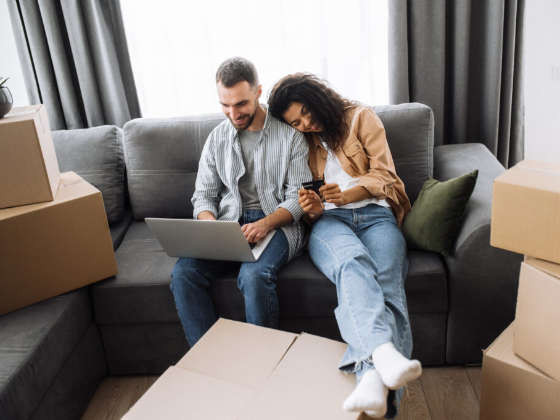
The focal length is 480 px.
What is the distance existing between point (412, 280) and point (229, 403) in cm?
82

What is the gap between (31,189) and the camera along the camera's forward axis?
1.60 meters

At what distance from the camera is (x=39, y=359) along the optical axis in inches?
57.0

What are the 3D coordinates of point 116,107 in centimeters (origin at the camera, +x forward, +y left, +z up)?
(250, 84, 53)

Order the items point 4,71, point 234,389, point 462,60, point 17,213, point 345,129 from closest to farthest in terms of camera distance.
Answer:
point 234,389 < point 17,213 < point 345,129 < point 462,60 < point 4,71

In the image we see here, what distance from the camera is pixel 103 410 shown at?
5.60 feet

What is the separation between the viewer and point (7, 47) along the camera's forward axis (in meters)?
2.67

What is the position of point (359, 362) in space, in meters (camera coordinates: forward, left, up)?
(1.09, -0.18, -0.35)

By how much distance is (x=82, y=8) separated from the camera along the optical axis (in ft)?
7.81

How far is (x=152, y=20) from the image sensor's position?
8.16ft

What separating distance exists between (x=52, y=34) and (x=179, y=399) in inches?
81.5

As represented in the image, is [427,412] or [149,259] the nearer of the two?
[427,412]

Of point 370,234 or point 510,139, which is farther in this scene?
point 510,139

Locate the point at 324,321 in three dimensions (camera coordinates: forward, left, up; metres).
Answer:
(1.71, -0.16, -0.39)

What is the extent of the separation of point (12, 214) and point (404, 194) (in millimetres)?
1372

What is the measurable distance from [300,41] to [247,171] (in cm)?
94

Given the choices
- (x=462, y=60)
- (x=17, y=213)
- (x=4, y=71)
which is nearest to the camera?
(x=17, y=213)

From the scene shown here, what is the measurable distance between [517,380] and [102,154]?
6.07 ft

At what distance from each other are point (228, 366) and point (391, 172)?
3.30 feet

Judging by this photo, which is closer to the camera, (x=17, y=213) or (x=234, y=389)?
(x=234, y=389)

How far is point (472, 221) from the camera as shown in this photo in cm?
157

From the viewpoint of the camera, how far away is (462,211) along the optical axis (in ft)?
5.33

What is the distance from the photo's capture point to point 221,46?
2.51 meters
